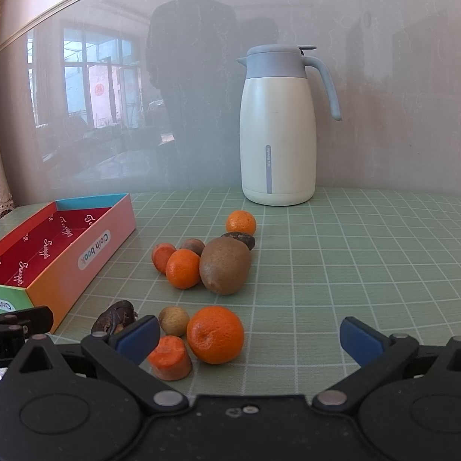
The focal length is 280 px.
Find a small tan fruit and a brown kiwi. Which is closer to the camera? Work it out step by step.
Small tan fruit: at (173, 318), depth ≈ 20.5 cm
Brown kiwi: at (225, 261), depth ≈ 24.1 cm
Depths: 20.5 < 24.1
Answer: small tan fruit
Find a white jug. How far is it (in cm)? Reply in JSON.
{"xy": [277, 129], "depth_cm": 37.6}
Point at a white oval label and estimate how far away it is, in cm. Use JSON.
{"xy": [100, 242], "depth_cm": 30.0}
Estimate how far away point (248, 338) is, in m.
0.214
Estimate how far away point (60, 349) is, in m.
0.074
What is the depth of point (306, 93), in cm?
36.2
